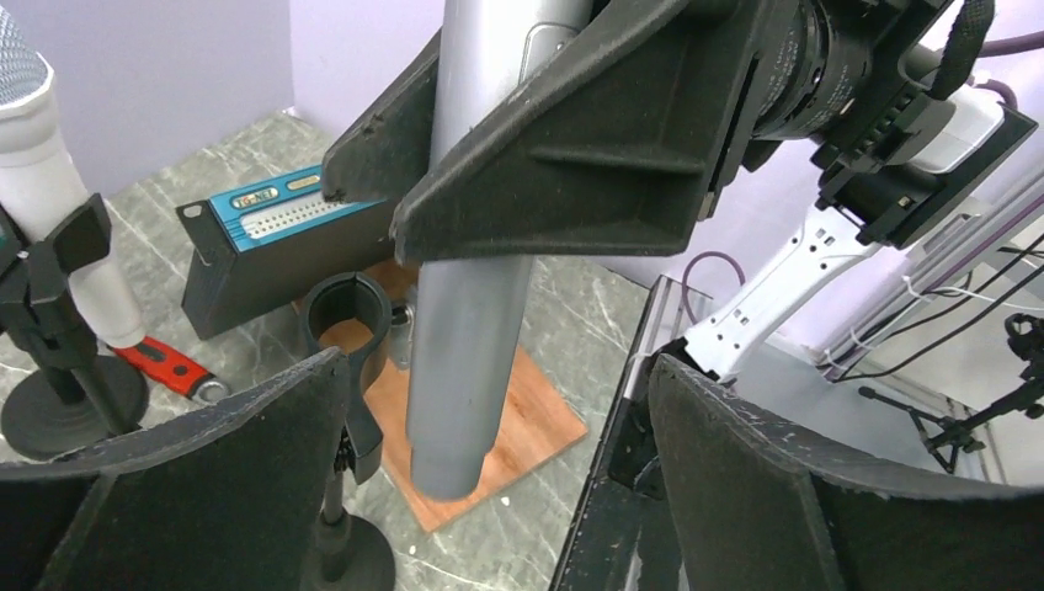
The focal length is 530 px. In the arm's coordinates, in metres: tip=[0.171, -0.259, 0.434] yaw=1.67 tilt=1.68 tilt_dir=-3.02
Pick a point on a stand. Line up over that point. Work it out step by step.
Stand: pixel (52, 301)
Where the gripper would land: (472, 431)
Offset right in the image ≈ -0.189 m
Offset up in the image ≈ 0.076 m
Image right, in the arm's axes = (cos(yaw), sin(yaw)) = (cos(1.67), sin(1.67)) = (-0.099, 0.995)
Image up, in the arm's axes = (-sin(yaw), cos(yaw)) = (-0.995, -0.099)
Move = offset right × image right + offset up × image up = -0.189 × (-0.099, 0.995) + 0.076 × (-0.995, -0.099) = (-0.057, -0.196) m
New position = tip + move = (0.171, -0.259) + (-0.057, -0.196) = (0.114, -0.455) m
Length of the move = √((-0.057)² + (-0.196)²) = 0.204 m
Already lined up (within 0.02 m)? 0.204 ≥ 0.02, so no
